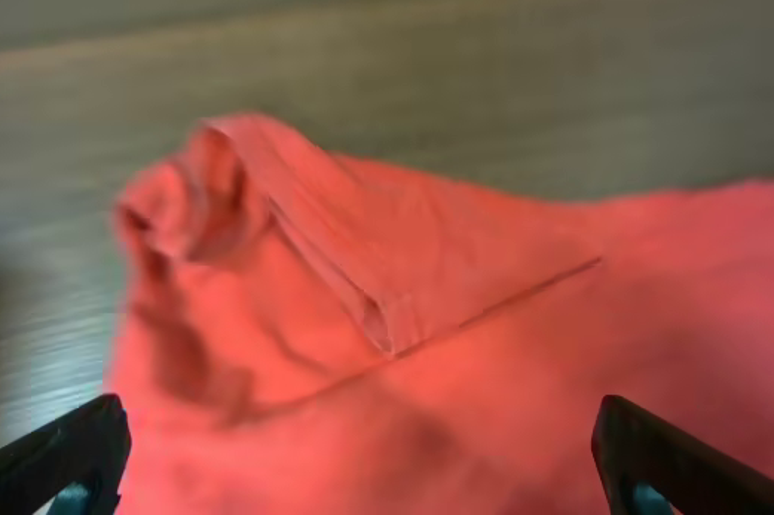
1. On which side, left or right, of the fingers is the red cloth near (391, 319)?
Right
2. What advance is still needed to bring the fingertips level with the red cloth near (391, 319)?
About 10.8 cm
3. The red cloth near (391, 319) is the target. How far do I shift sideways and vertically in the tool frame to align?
1.3 cm to the right, 5.0 cm down
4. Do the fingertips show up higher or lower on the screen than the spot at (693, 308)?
Lower
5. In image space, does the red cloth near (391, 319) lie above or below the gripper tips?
Above
